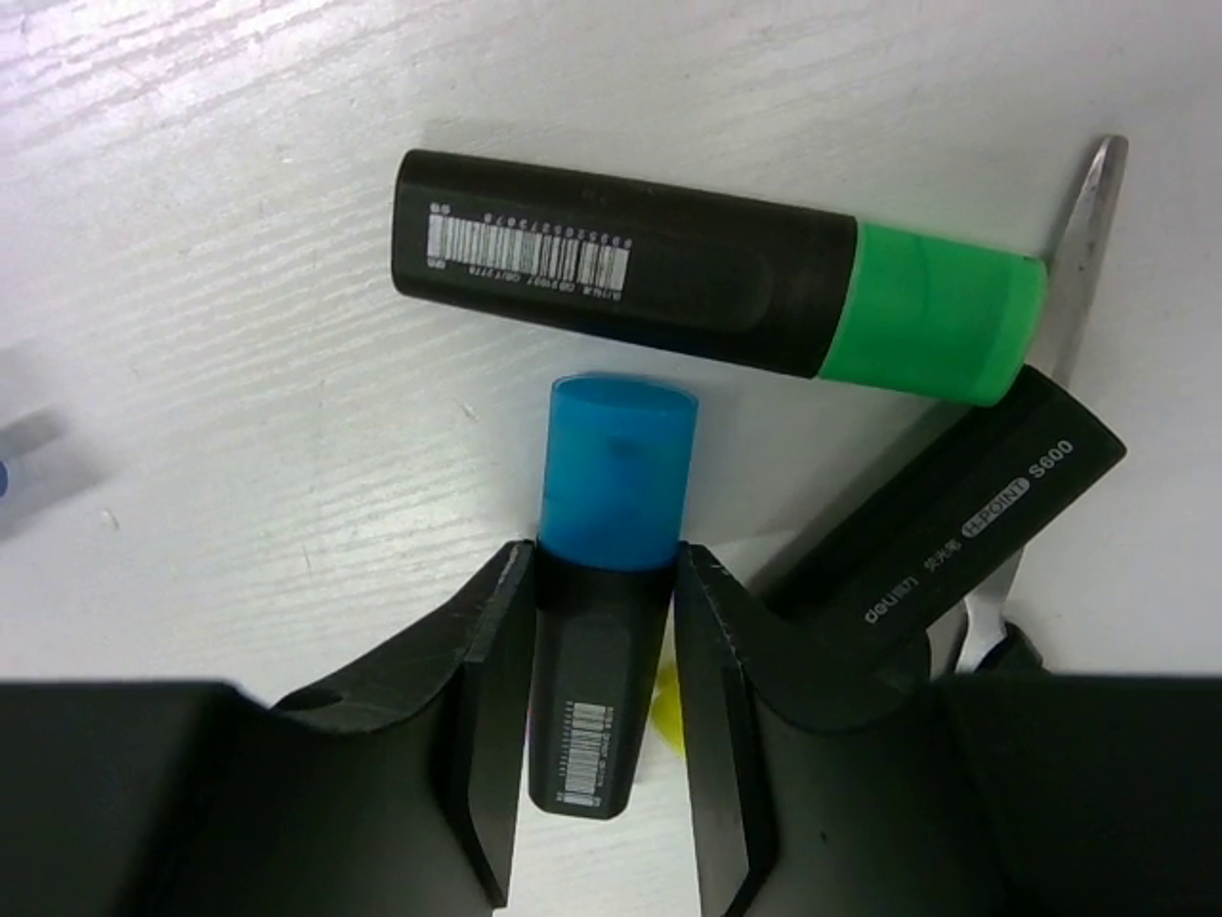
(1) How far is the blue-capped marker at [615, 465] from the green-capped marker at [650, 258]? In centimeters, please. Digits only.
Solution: 3.4
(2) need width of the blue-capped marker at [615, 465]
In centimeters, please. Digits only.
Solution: 2.0
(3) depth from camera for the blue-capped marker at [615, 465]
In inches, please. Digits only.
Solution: 5.1
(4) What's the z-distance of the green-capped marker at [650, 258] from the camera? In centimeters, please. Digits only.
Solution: 11.7
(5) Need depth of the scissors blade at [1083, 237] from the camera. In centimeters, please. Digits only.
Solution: 12.9
